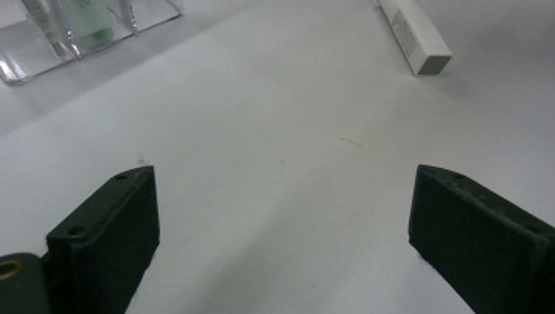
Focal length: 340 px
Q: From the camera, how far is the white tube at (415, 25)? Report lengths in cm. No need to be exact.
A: 24 centimeters
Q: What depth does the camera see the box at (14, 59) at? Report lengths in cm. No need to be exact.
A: 18 centimeters
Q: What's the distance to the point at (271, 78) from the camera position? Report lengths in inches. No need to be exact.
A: 9 inches
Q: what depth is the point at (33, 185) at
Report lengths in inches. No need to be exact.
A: 6 inches
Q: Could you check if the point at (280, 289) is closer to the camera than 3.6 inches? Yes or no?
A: no
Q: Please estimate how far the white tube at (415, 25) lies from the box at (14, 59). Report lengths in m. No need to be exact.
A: 0.25 meters
